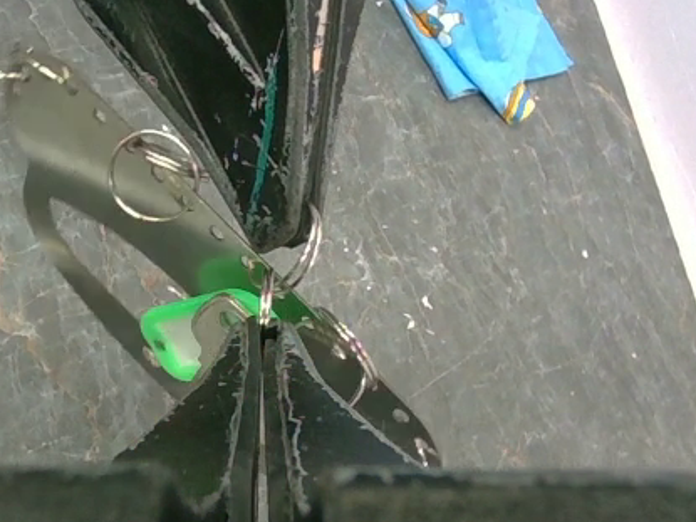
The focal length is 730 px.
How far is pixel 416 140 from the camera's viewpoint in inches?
23.60

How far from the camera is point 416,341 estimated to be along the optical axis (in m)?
0.53

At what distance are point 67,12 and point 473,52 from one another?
35.2 cm

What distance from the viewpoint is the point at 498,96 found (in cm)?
65.9

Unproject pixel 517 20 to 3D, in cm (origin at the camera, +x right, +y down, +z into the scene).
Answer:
(16.2, -23.3, 71.9)

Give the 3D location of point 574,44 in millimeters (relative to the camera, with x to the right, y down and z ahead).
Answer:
(235, -227, 786)

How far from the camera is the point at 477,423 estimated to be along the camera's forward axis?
21.19 inches

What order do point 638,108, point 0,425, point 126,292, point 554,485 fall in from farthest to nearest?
point 638,108, point 126,292, point 0,425, point 554,485

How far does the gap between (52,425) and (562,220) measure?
0.48 metres

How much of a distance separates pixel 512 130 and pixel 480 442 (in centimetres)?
29.2

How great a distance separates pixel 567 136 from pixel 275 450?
68.6cm

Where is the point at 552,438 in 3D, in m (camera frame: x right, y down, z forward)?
(0.155, 0.136, 0.576)

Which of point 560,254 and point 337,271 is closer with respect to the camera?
point 337,271

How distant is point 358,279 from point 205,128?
36.1cm

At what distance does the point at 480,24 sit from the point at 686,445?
41.0 centimetres

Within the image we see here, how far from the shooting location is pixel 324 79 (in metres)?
0.15

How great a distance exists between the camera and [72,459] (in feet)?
1.22

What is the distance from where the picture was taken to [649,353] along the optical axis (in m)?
0.68

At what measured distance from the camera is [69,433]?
0.37 metres

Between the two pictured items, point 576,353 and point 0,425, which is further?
point 576,353

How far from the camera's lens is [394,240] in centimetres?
55.1

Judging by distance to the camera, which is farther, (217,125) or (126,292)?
(126,292)

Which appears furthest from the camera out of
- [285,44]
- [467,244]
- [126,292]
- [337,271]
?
[467,244]
